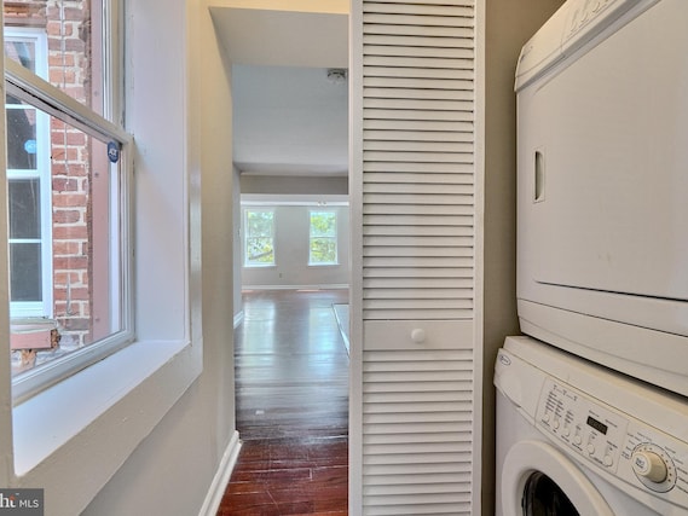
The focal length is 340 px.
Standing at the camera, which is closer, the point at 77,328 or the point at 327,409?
the point at 77,328

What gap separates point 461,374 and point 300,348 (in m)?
2.90

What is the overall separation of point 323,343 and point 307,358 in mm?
544

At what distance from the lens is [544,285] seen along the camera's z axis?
90 centimetres

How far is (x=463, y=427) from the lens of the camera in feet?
3.71

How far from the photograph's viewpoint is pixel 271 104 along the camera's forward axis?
2952 millimetres

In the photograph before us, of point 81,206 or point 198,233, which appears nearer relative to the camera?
point 81,206

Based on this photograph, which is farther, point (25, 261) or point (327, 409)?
point (327, 409)

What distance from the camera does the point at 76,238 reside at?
97 cm

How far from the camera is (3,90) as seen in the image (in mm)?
480

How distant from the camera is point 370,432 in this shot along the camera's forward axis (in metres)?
1.14

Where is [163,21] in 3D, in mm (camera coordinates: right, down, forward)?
(-598, -787, 1136)

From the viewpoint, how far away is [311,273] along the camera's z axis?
9.52 m

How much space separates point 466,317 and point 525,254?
0.28 meters

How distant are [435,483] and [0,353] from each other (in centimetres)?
121

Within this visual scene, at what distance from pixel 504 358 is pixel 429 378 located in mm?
252

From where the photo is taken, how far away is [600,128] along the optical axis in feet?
2.30

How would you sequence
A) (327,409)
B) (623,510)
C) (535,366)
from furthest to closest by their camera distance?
(327,409) → (535,366) → (623,510)

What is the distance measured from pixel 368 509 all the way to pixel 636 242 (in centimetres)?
112

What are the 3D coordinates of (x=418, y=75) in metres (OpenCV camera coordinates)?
(0.25, -0.59, 1.11)

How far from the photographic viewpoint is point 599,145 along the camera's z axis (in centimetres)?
70

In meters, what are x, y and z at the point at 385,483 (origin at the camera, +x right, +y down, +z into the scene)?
(0.14, 0.76, 1.14)

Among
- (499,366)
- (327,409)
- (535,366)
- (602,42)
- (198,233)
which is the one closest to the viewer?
(602,42)
